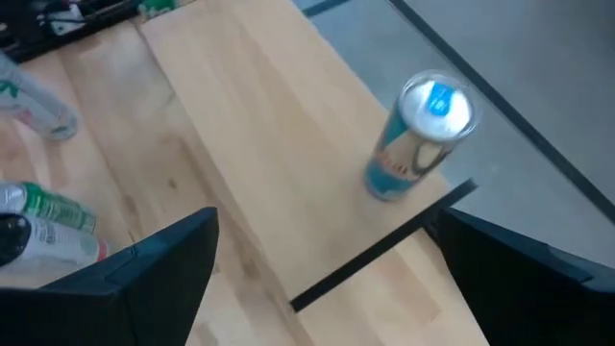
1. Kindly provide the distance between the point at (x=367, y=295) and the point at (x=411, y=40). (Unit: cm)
That's roughly 161.0 cm.
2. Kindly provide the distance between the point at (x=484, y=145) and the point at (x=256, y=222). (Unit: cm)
That's roughly 144.7 cm.
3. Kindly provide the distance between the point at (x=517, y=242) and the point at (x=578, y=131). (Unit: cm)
That's roughly 188.7 cm.
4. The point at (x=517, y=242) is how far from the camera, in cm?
Somewhere near 7.8 cm.
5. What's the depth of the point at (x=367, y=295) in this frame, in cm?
41.8 cm from the camera.
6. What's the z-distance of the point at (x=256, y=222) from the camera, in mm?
I'd say 310 mm.
